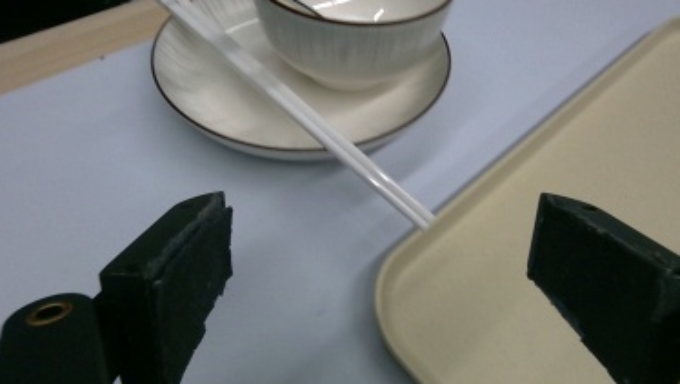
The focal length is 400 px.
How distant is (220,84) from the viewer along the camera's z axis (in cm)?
25.5

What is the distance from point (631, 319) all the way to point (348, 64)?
0.551ft

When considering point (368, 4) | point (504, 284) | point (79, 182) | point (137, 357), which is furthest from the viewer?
point (368, 4)

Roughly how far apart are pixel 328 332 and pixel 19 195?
0.593 feet

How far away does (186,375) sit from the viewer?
0.166m

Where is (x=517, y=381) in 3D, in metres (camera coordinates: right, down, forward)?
(0.074, 0.079, 0.164)

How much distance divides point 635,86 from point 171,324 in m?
0.339

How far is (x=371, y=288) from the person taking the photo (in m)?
0.189

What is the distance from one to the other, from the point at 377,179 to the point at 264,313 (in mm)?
81

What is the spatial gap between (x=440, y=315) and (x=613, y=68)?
22.9 cm

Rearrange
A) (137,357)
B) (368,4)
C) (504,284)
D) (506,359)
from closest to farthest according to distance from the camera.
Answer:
(137,357) → (506,359) → (504,284) → (368,4)

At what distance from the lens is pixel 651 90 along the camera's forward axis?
0.917 ft

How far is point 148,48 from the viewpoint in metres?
0.285

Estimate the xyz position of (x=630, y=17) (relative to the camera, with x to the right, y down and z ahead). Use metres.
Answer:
(0.260, -0.157, 0.346)

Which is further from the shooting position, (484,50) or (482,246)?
(484,50)

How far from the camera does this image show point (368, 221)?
21.2 cm

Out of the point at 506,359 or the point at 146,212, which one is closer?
the point at 506,359

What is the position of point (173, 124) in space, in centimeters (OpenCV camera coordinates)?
(-10.3, -4.2, 24.4)

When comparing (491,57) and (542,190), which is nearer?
(542,190)

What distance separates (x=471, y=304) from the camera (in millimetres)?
183

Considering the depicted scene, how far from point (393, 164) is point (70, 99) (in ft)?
0.691

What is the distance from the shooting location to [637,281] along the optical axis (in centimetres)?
6.8

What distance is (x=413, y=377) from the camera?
157 mm
